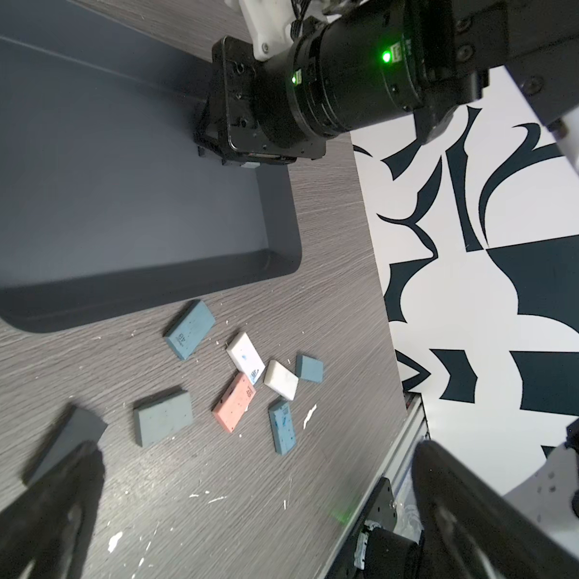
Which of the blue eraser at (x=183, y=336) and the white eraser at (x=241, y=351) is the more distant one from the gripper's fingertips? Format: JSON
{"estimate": "white eraser"}
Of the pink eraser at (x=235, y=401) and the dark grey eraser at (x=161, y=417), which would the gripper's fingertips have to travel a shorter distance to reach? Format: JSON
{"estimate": "dark grey eraser"}
